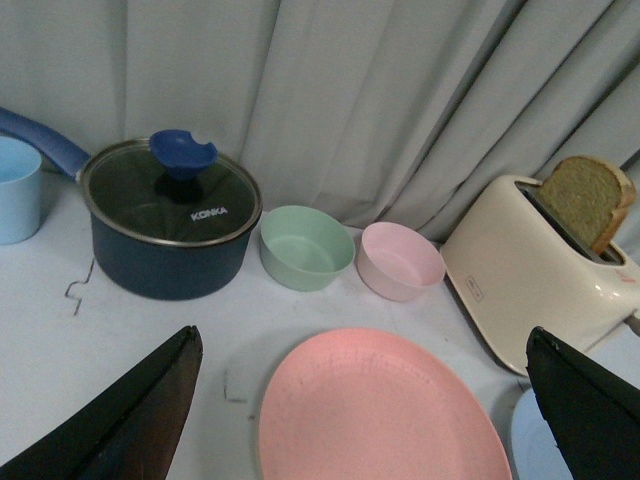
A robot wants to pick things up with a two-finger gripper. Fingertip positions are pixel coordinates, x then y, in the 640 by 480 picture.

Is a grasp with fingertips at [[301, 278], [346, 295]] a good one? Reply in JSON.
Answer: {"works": false, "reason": "slips"}

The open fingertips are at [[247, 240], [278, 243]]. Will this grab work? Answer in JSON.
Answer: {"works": false, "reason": "blocked"}

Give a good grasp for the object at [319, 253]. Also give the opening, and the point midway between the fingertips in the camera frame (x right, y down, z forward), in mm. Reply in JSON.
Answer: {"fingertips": [[315, 269], [332, 306]], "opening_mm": 56, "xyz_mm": [4, 48, 466]}

